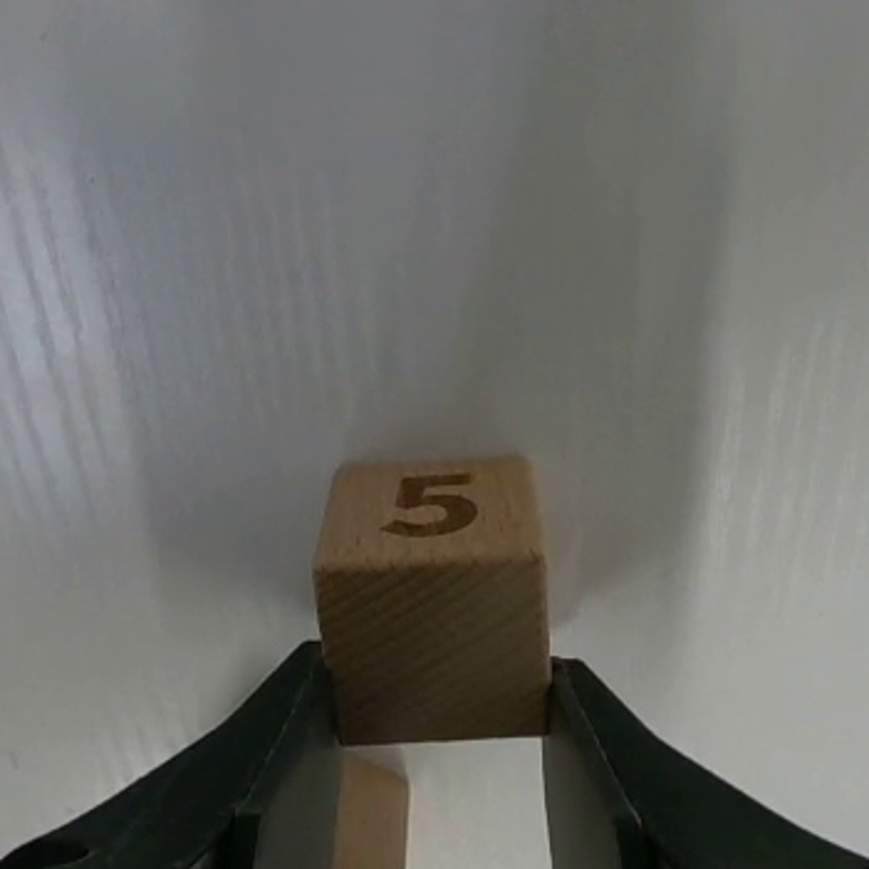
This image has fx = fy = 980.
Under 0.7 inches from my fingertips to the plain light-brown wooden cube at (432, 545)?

no

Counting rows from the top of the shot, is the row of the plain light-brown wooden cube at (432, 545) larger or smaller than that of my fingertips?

smaller

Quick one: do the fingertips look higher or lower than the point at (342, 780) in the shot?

higher

